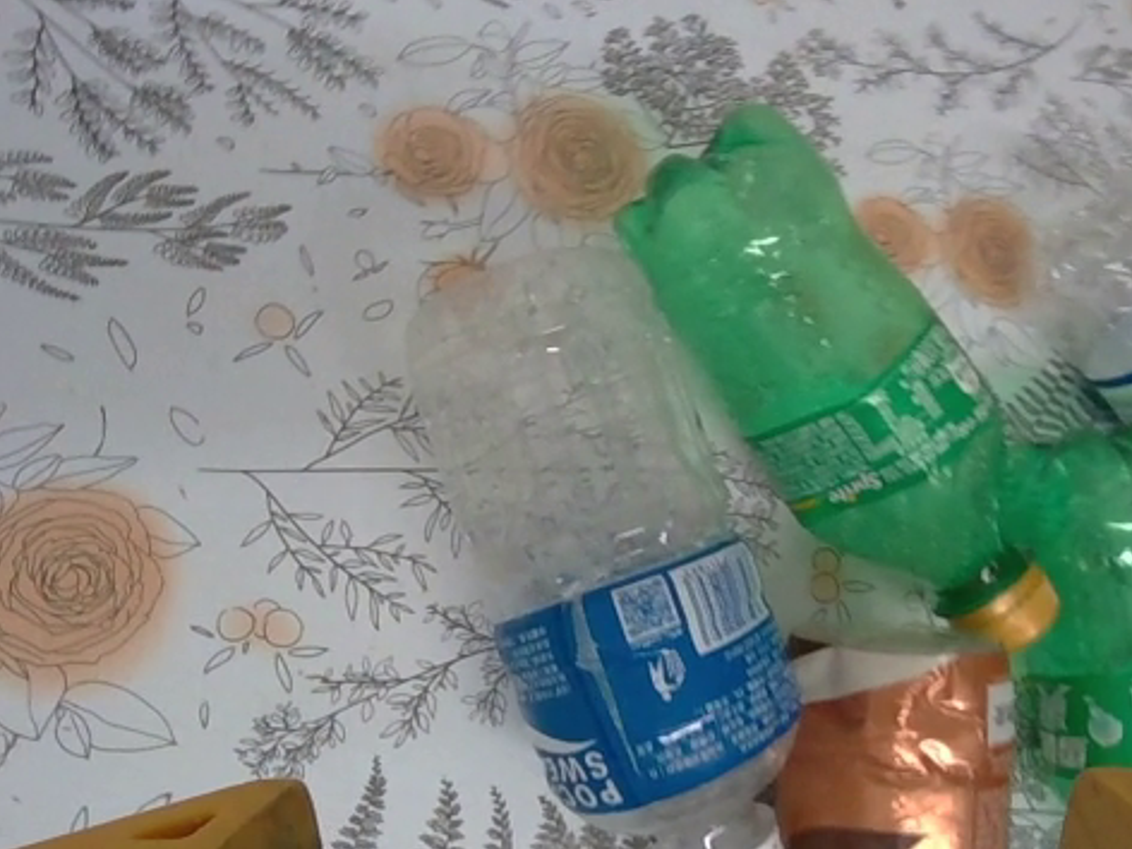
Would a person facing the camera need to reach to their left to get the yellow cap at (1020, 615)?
yes
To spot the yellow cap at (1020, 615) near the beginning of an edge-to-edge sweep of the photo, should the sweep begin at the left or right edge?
right
